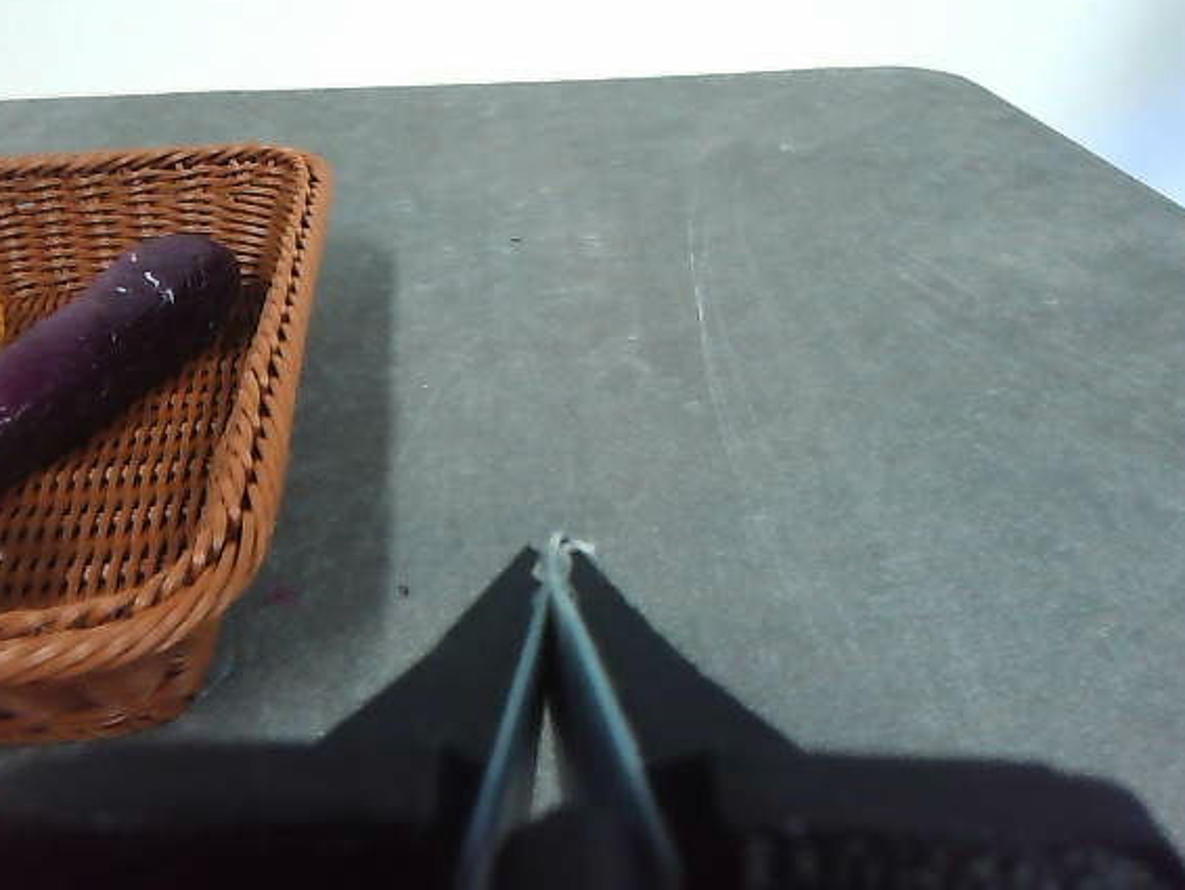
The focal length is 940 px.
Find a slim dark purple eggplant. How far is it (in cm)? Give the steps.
Location: (155, 308)
Edges: (50, 317), (123, 408)
Apparent size = √((123 - 50)² + (408 - 317)²) = 117 px
True size ≈ 3.8 cm
Distance from the camera = focal length · true size / apparent size = 940 · 3.8 / 117 = 30.5 cm
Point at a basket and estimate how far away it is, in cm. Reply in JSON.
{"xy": [132, 539], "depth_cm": 28.8}
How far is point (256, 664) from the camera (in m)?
0.266
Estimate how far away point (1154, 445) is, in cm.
35.2
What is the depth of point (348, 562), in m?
0.300
